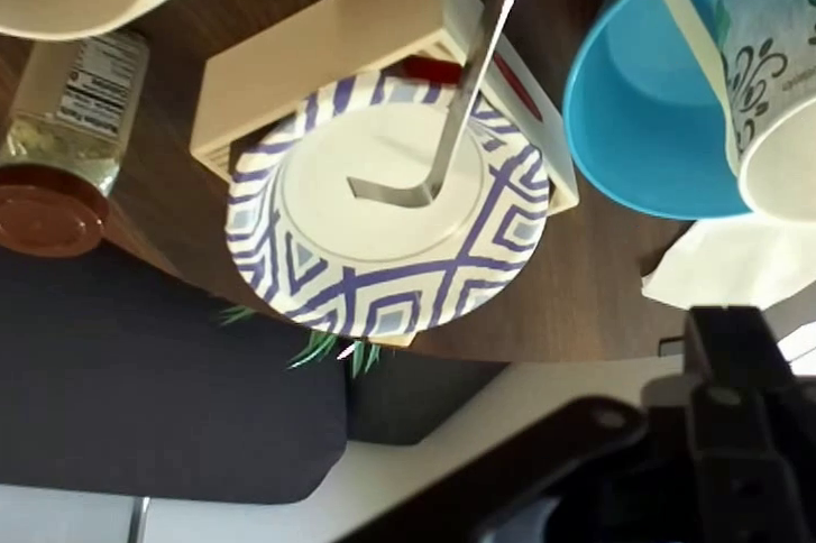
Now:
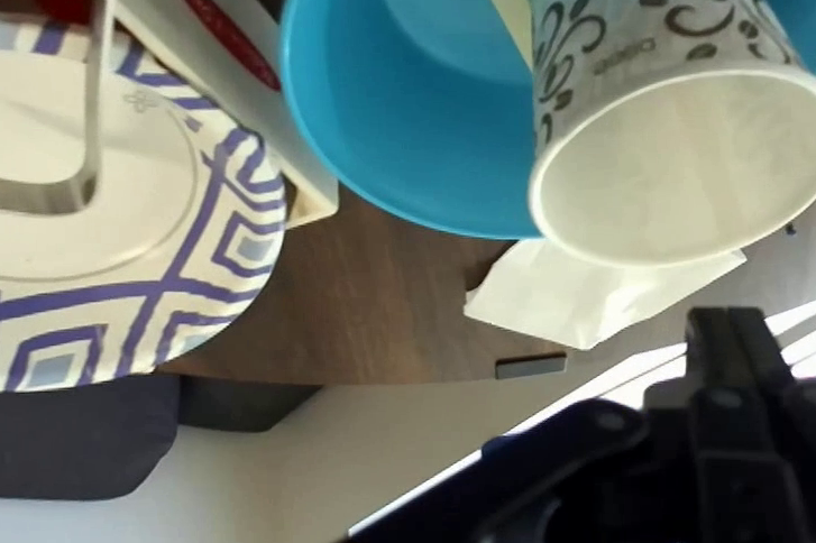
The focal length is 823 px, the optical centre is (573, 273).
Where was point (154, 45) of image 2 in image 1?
[489, 94]
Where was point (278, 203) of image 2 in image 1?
[545, 197]
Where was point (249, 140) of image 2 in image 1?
[534, 153]
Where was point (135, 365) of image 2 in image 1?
[442, 317]
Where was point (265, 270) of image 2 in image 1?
[531, 246]
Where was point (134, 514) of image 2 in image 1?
[302, 522]
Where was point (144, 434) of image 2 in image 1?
[321, 444]
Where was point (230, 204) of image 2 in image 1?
[510, 200]
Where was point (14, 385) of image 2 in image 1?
[368, 331]
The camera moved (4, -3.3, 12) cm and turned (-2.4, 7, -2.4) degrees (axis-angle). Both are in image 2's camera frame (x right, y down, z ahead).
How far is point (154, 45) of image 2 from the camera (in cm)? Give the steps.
Same point in image 1: (489, 94)
Lens distortion: small
Corrected for the turn = (489, 94) rotated by (2.4, -7, 2.4) degrees = (393, 48)
Parallax in x = 393 − 154 = 239 px
Pixels from centre = 393 − 573 = -180 px
Depth = (focal length × move right − pixels from centre × move ahead) / parallax = (823 × 4 − (-180) × 12) / 239 = (3292 − (-2160)) / 239 = 5452 / 239 = 22.8 cm
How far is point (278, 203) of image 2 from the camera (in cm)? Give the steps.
Same point in image 1: (545, 197)
Lens distortion: small
Corrected for the turn = (545, 197) rotated by (2.4, -7, 2.4) degrees = (447, 158)
Parallax in x = 447 − 278 = 169 px
Pixels from centre = 447 − 573 = -126 px
Depth = (focal length × move right − pixels from centre × move ahead) / parallax = (823 × 4 − (-126) × 12) / 169 = (3292 − (-1512)) / 169 = 4804 / 169 = 28.4 cm
